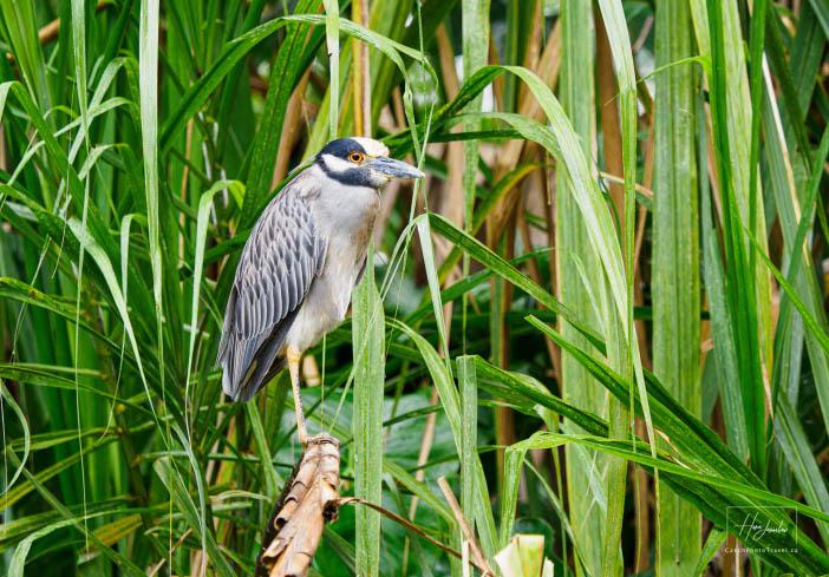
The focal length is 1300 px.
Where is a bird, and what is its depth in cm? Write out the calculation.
Pixel: (304, 264)
Edges: (235, 399), (367, 139)
Span in pixels = sqrt((367 - 235)^2 + (399 - 139)^2) = 292 px
True span ≈ 35.0 cm
Distance = focal length * true span / span in pixels = 1300 * 35.0 / 292 = 155.8 cm
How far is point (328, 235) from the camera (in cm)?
155.0
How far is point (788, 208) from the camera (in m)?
1.399
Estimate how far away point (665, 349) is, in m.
1.345
